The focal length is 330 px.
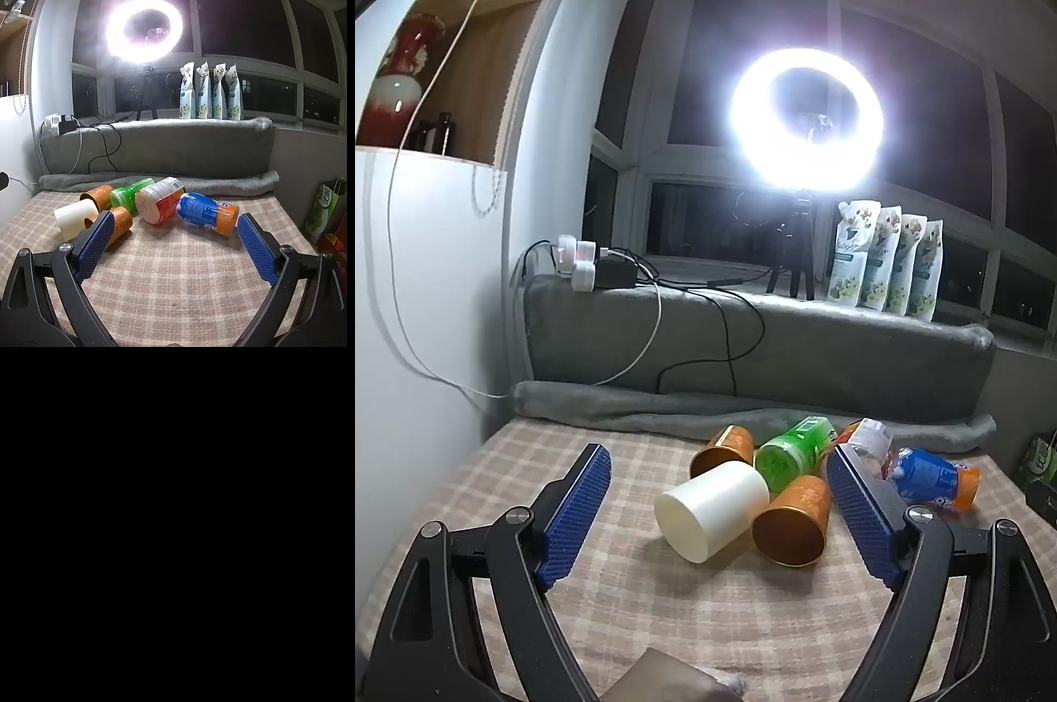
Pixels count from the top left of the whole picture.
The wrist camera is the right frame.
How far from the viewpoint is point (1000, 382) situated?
1.534 feet

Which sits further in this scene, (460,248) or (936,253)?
(936,253)

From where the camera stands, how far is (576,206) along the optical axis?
0.693 m

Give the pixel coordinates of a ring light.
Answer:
(805, 124)

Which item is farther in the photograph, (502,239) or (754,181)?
(754,181)

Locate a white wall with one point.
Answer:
[373,324]

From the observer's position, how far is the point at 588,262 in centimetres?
46.0

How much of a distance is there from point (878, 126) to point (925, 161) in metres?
0.952

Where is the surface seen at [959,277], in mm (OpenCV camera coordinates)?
(1156, -349, 1170)

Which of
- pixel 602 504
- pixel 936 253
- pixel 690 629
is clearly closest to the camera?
pixel 690 629

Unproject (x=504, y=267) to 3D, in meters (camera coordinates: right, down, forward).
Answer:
(-0.342, -0.142, 0.475)

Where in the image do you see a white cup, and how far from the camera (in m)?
[712,511], 0.257 m

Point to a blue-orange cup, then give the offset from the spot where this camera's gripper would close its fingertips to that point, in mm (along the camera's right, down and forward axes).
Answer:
(936, 478), offset (276, 117, 184)

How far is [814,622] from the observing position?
0.654 ft

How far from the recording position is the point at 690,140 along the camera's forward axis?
42.05 inches

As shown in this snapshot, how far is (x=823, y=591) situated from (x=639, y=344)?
40.2 centimetres

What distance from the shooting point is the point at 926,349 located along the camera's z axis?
461 mm

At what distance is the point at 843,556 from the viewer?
0.273 m

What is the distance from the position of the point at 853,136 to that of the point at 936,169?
99.8 centimetres

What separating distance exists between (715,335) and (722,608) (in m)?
0.354

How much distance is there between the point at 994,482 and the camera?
13.89 inches

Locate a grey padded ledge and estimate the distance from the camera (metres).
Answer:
(779, 333), 0.472 metres

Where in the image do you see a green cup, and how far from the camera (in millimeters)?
[793, 446], 364 millimeters
